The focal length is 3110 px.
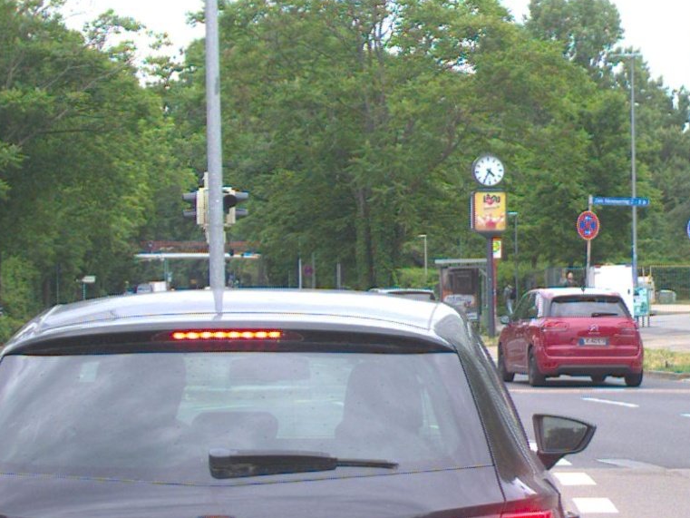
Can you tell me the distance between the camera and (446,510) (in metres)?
6.97

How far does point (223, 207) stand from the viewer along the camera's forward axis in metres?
50.3

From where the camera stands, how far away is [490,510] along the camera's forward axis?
275 inches

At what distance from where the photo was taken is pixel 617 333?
160 ft
